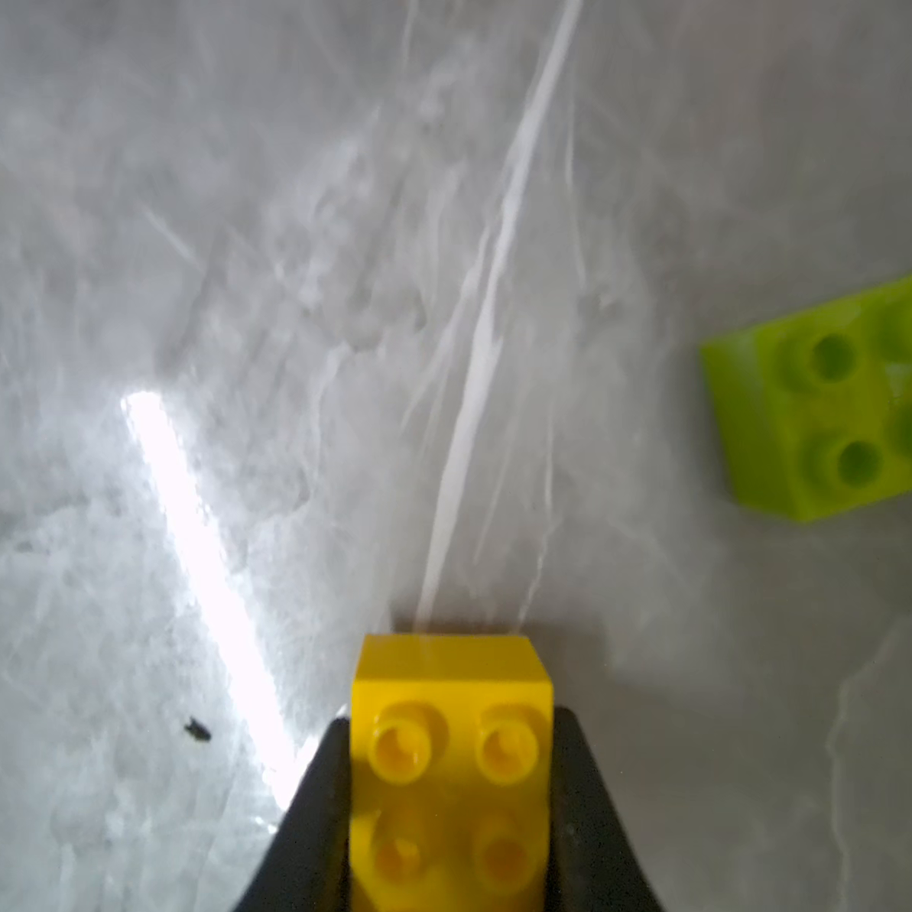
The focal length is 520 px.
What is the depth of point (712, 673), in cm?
10.7
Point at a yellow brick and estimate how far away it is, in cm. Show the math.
Location: (453, 699)
Edge pixels: (352, 775), (548, 777)
Apparent span = sqrt((548 - 352)^2 + (777 - 775)^2) = 196 px
Actual span: about 3.0 cm
Depth = focal length * actual span / apparent span = 520 * 3.0 / 196 = 8.0 cm
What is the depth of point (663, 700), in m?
0.108
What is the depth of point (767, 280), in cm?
10.1
